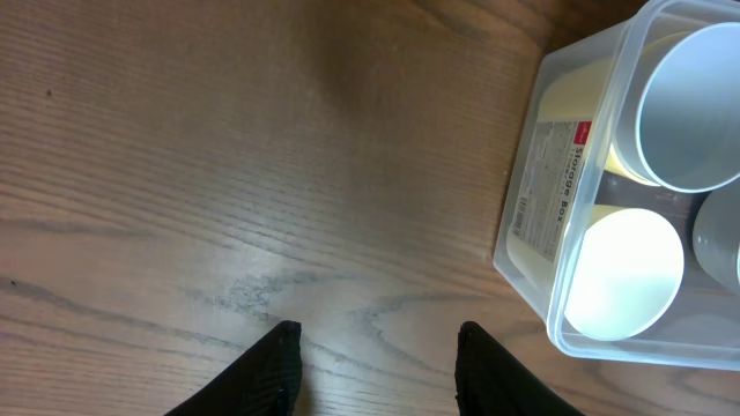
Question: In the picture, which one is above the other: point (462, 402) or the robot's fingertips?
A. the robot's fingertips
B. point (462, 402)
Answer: A

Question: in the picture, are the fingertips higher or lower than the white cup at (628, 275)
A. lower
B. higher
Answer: A

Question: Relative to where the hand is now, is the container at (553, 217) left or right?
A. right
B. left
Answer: A

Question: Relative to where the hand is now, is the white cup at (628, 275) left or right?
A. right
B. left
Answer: A

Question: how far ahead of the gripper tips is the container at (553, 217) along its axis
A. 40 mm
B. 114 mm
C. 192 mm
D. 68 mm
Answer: B

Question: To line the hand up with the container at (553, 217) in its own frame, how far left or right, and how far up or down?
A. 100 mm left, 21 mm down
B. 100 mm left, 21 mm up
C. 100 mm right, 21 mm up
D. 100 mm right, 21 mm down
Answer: D

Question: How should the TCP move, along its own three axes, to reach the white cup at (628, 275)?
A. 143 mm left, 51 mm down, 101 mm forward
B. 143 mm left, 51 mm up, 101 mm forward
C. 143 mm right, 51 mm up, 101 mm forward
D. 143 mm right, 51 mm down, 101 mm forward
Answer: D

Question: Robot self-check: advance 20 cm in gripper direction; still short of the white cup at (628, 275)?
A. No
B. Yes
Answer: A

